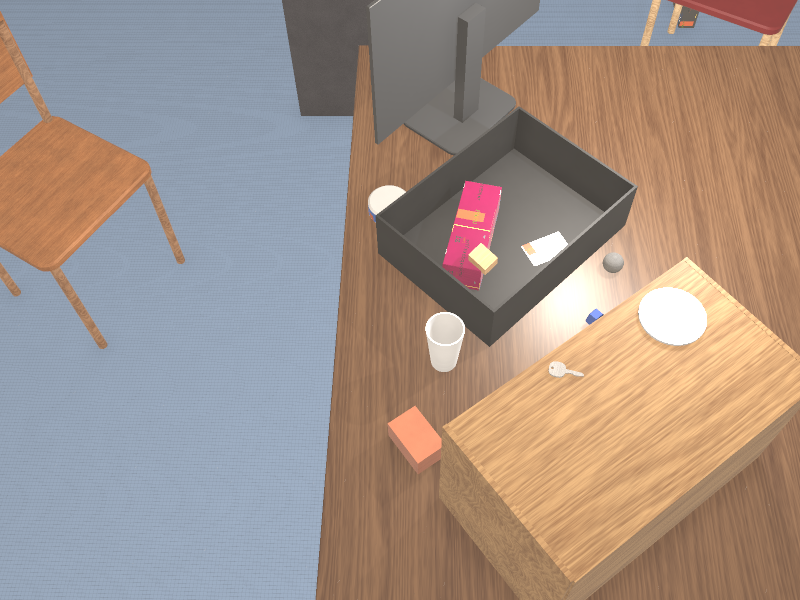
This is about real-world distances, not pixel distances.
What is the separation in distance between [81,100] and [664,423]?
2791 millimetres

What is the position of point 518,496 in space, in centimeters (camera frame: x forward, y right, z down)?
(112.8, 15.6, 25.9)

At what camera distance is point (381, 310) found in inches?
63.82

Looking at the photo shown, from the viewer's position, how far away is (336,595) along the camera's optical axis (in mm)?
1338

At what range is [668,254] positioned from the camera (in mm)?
1677

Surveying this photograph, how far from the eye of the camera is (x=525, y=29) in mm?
3441

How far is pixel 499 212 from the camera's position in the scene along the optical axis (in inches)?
68.46

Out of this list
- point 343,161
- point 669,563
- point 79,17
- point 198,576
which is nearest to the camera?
point 669,563

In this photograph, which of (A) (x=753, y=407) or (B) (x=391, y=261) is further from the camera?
(B) (x=391, y=261)

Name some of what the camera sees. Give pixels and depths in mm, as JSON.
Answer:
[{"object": "box", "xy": [472, 231], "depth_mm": 1632}, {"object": "key", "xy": [561, 370], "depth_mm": 1225}]

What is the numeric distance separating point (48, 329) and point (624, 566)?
6.710 ft

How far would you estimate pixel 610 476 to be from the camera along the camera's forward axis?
1.141 metres

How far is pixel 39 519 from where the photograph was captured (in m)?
2.385

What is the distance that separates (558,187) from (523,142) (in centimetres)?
12.2

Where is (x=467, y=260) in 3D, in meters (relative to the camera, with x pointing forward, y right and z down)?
(1.595, 0.126, -0.074)

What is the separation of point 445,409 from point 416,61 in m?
0.660

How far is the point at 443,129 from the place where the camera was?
185.7 centimetres

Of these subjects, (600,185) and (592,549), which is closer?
(592,549)
